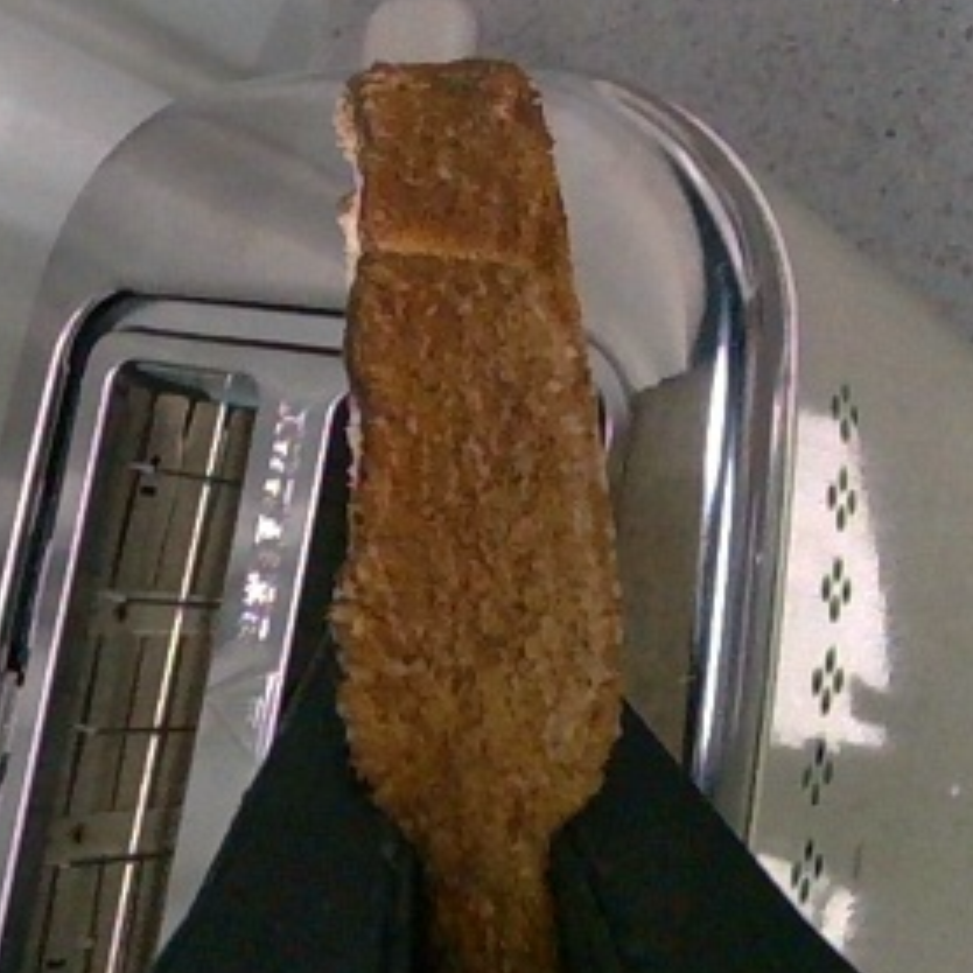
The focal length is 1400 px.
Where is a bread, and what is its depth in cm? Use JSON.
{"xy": [477, 600], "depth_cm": 7.8}
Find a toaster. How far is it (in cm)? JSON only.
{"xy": [813, 449], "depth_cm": 20.0}
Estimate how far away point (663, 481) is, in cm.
19.2
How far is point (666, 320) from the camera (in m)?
0.197
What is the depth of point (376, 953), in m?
0.064
